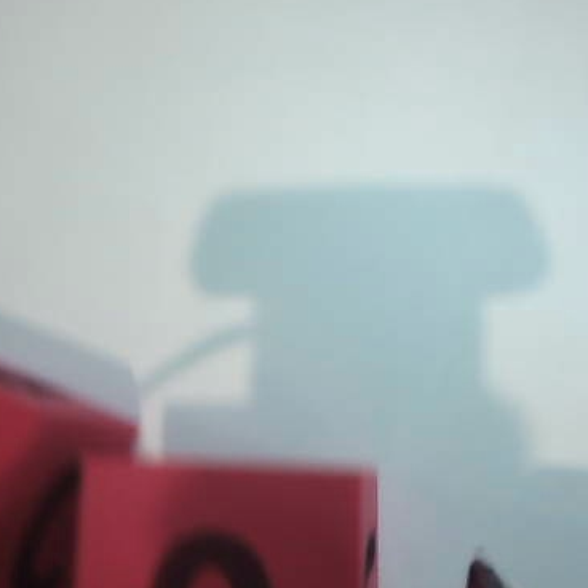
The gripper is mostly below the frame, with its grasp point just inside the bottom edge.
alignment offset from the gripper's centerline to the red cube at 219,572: right by 1 millimeter; down by 22 millimeters
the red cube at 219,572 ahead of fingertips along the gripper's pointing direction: 18 millimeters
